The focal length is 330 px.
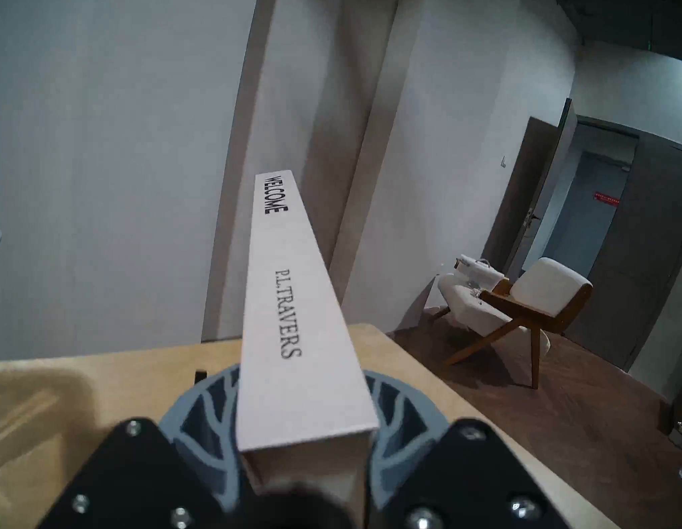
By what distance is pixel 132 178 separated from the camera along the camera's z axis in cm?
97.7

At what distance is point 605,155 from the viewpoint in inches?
170.91

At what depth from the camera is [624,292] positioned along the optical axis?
2.77 m

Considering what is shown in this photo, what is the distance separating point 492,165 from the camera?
8.700 feet

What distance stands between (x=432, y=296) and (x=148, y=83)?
229.2cm

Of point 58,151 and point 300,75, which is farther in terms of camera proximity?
point 300,75

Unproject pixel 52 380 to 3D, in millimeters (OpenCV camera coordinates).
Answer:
(-306, 123, 283)

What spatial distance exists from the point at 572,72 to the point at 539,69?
34.53 inches

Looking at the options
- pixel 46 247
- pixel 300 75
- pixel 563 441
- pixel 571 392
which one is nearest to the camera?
pixel 46 247

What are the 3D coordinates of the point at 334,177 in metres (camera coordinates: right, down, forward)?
(-0.028, -0.457, 1.716)

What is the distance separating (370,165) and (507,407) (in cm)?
153.6

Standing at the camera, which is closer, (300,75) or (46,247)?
(46,247)

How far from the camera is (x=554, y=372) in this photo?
236.2 centimetres

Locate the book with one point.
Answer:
[289, 315]

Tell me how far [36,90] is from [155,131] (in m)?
0.44

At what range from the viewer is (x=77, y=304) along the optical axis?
1015 mm

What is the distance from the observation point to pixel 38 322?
99.5 centimetres

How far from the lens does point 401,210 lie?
6.063 feet
